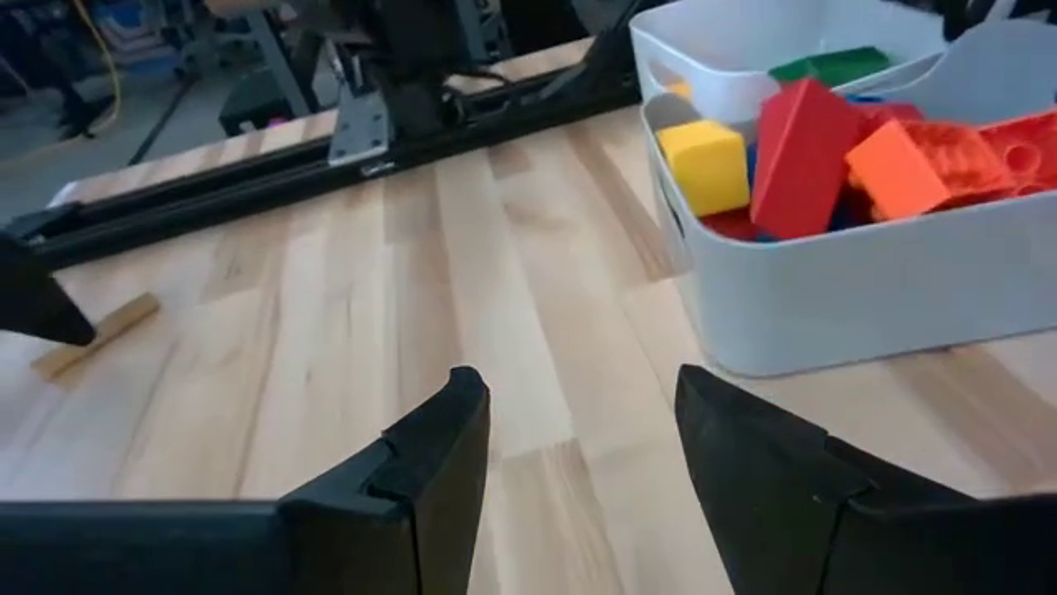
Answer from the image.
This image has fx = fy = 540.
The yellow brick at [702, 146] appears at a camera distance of 22.3 cm.
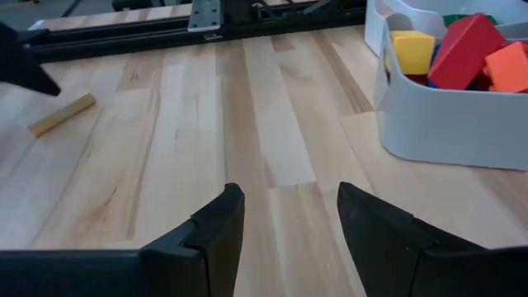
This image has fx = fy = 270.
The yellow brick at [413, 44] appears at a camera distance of 22.5 cm.
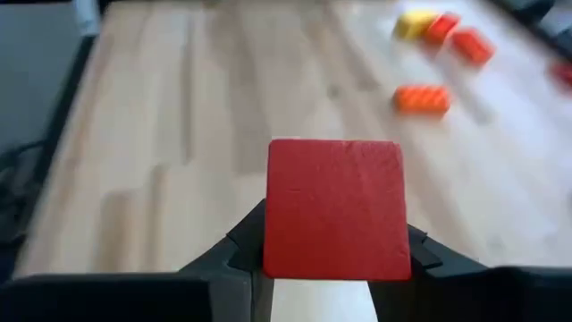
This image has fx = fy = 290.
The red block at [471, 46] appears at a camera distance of 44.7 cm.
